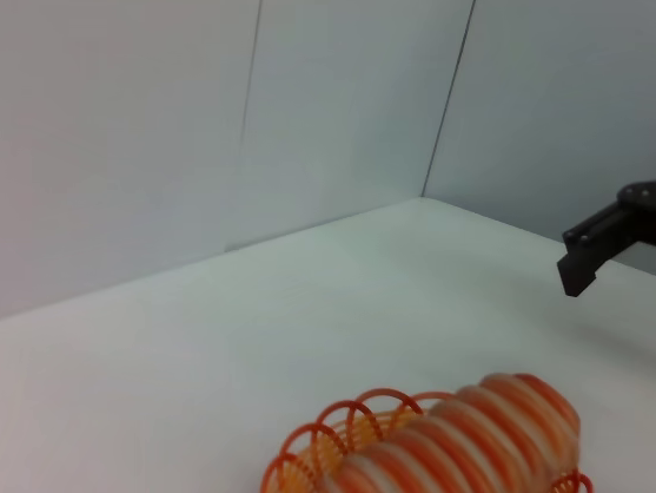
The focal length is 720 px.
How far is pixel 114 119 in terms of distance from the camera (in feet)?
1.541

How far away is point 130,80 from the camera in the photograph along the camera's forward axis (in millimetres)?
469

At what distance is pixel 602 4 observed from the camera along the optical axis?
0.799 metres

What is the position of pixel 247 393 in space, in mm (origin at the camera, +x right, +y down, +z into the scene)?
(-48, 89, 432)

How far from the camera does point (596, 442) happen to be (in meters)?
0.458

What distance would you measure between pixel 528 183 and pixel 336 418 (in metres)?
0.540

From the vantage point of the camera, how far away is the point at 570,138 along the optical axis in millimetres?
842

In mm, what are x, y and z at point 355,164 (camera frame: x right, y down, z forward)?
(28, -86, 753)

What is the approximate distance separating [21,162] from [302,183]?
0.300 m

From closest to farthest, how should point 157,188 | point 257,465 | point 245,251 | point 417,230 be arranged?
point 257,465 → point 157,188 → point 245,251 → point 417,230

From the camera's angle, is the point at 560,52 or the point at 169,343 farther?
the point at 560,52

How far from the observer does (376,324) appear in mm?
554

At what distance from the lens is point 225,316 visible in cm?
51.9

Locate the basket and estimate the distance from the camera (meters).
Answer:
(299, 474), 0.328 meters

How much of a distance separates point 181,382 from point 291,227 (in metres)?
0.292

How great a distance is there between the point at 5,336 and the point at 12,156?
110 millimetres

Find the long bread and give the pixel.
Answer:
(451, 457)

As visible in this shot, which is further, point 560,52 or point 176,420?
point 560,52

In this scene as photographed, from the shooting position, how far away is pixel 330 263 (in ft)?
2.142
